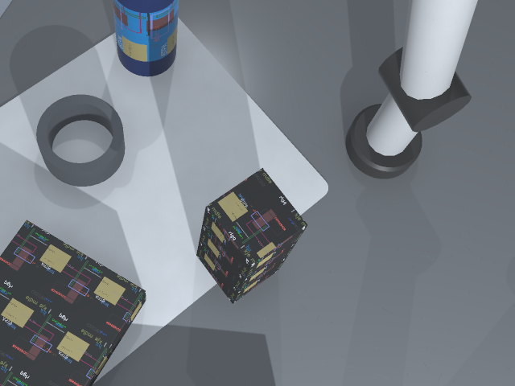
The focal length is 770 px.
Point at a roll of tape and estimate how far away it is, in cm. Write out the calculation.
Pixel: (69, 115)
Opposite edges: (67, 97), (96, 184)
Span in the image = sqrt((96 - 67)**2 + (184 - 97)**2) = 92 px
Actual span ~ 10.8 cm
Depth = focal length * actual span / span in the image = 770 * 10.8 / 92 = 90.4 cm
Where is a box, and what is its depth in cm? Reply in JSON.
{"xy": [248, 235], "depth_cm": 72.9}
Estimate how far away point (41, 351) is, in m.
0.803
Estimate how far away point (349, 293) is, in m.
0.924
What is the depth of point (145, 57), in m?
0.935
